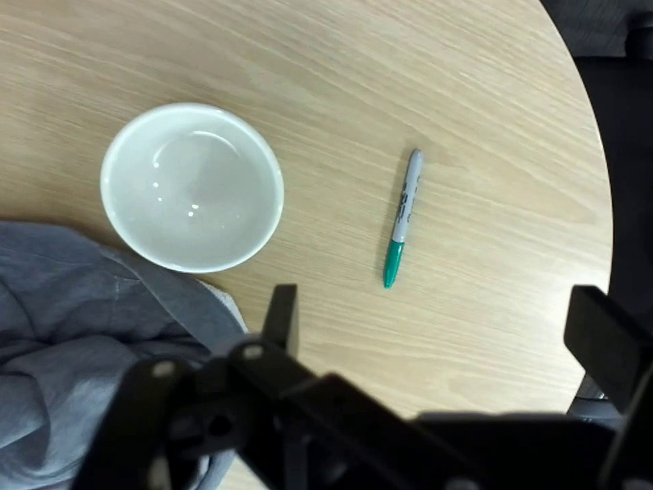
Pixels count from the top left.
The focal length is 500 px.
1. So the gripper opens to 0.06m. Is the white bowl at (x=192, y=189) narrow enough for it? Reply YES or NO.
NO
2. The white bowl at (x=192, y=189) is fixed in place; which horizontal direction should the marker at (x=413, y=172) be shifted to reach it?
left
3. To land on the marker at (x=413, y=172), should the green cap at (x=395, y=247) move up or down on screen?
up
4. With respect to the white bowl at (x=192, y=189), what is the relative position of the green cap at (x=395, y=247) along the camera's left/right, up/down and forward/back axes? I need it in metres.
right 0.172m; down 0.048m; forward 0.044m
